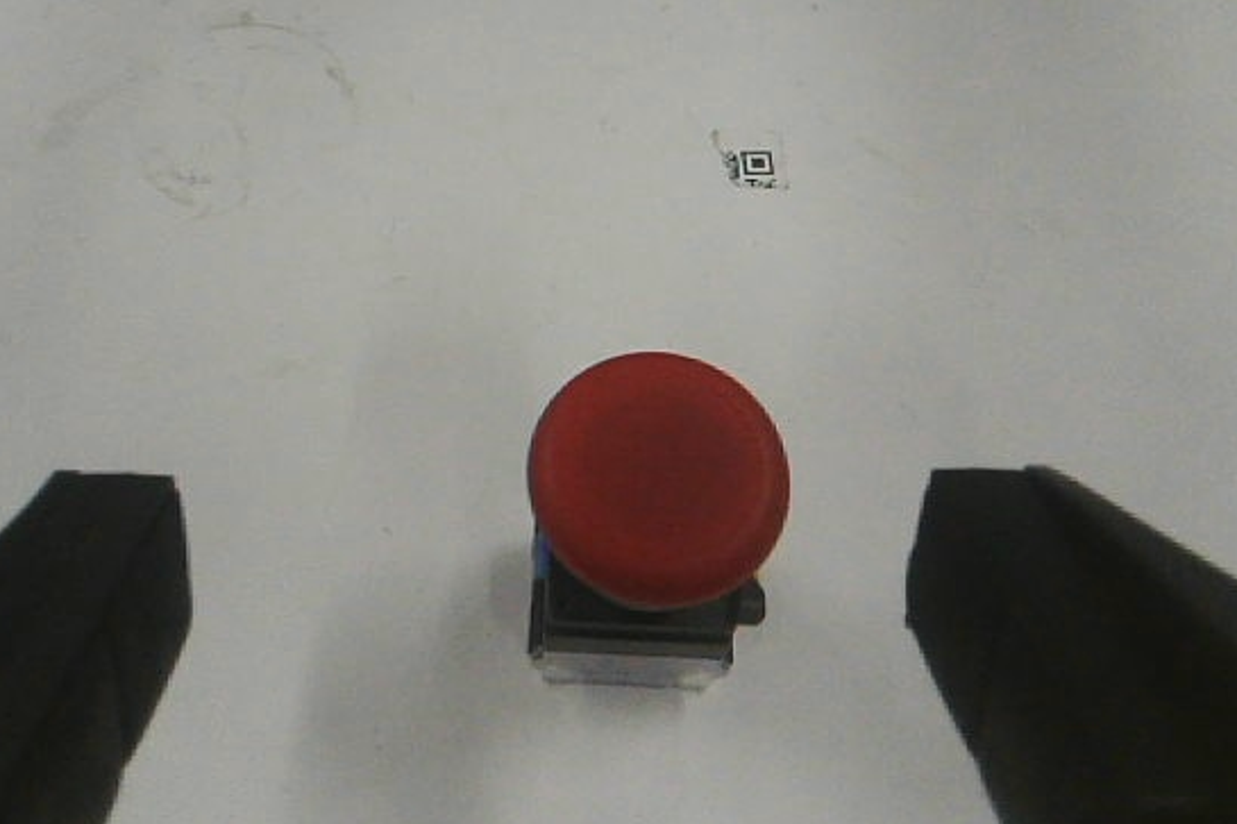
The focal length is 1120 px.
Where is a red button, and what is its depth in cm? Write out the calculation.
Pixel: (659, 468)
Opposite edges: (566, 387), (752, 573)
Size in the image = √((752 − 566)² + (573 − 387)²) = 263 px
Real size ≈ 3.8 cm
Distance from the camera = focal length × real size / size in the image = 1120 × 3.8 / 263 = 16.2 cm
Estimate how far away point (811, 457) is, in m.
0.246
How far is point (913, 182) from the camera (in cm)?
28.1
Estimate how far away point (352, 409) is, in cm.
24.6
